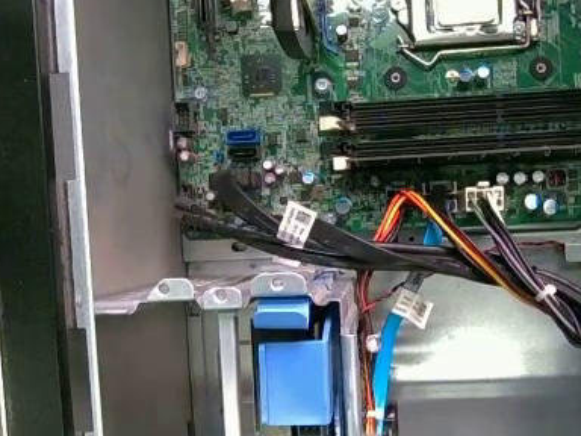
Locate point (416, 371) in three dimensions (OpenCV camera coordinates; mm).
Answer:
(72, 87, 331)

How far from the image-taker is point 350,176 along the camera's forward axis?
319 mm

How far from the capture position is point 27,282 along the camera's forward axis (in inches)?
6.96

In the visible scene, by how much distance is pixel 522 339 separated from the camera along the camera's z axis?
32.2 cm

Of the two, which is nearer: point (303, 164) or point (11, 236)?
point (11, 236)

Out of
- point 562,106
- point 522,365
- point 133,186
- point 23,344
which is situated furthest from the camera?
point 522,365

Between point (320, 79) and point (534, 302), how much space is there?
0.158m

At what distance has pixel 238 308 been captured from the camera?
0.185 metres

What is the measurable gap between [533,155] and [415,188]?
0.203 feet

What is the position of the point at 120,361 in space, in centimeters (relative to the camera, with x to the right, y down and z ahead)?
(-7.1, 6.0, 25.2)

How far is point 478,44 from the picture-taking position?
311mm

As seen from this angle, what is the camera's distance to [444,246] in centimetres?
27.2

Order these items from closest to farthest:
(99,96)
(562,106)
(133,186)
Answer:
(99,96)
(133,186)
(562,106)

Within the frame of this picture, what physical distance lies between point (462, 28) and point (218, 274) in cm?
18.6

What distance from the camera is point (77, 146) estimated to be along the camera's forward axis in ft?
0.597

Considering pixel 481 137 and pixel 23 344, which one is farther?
pixel 481 137

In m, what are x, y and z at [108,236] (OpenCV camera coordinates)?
(-0.072, 0.008, 0.241)

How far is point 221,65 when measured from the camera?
0.332 meters

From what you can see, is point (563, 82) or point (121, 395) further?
point (563, 82)

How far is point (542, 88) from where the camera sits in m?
0.304

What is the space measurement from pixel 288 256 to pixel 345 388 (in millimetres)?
86

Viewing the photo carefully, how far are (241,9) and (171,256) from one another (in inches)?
5.36

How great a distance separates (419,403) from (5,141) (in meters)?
0.252
